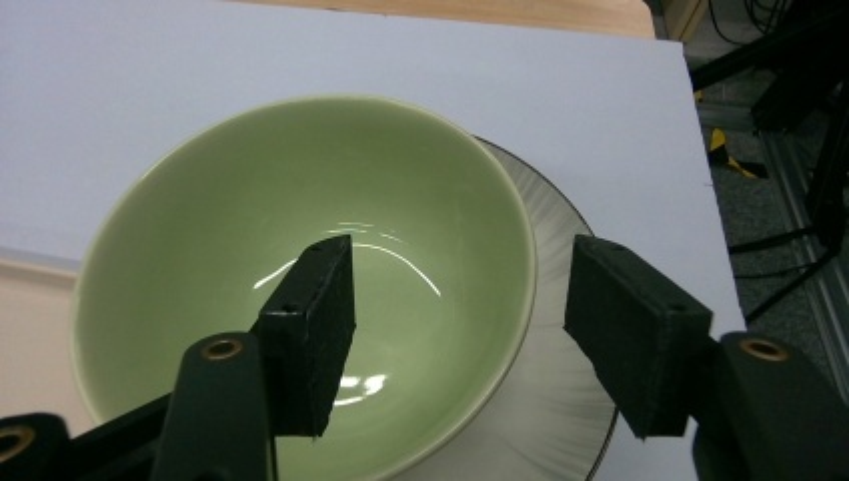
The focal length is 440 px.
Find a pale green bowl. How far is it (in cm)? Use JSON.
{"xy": [323, 167], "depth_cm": 15.8}
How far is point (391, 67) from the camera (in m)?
0.27
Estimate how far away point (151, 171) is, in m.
0.13
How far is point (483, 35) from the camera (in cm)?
28.7
